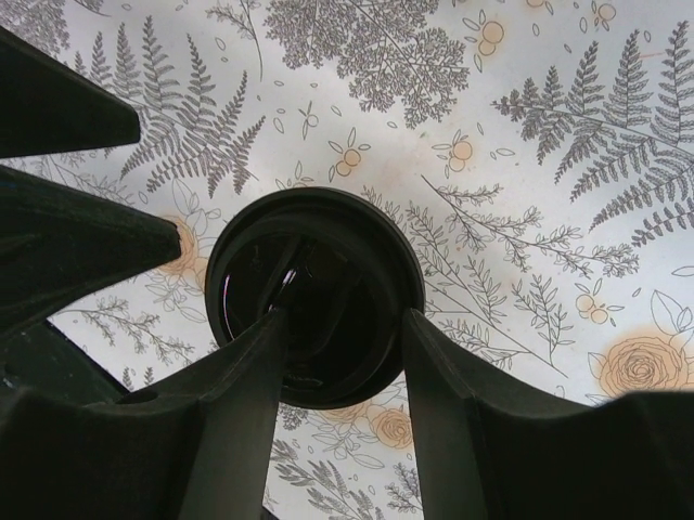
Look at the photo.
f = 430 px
Depth of point column 654, row 44 from the viewer?
20.1 centimetres
Depth of point column 244, row 51 from the viewer?
24.7 centimetres
Depth of point column 243, row 415 from the viewer?
9.1 centimetres
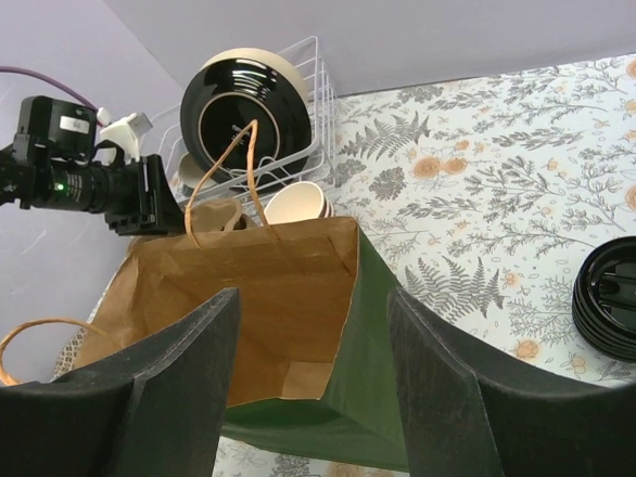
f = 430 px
Depth of point column 456, row 30 from the viewer?
64.2 centimetres
Depth of point column 367, row 379 from the viewer?
24.8 centimetres
Depth of point column 567, row 334 from the viewer?
41.4 centimetres
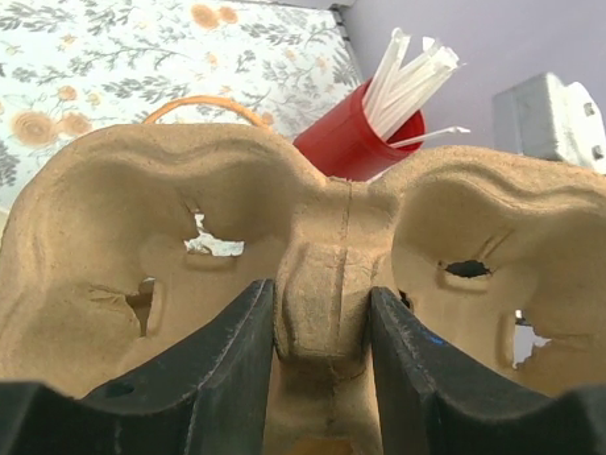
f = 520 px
Depth of point column 178, row 325 from the viewer?
18.3 centimetres
Depth of point column 530, row 232 from the viewer?
16.7 centimetres
Depth of point column 440, row 166 from the viewer?
15.1 centimetres
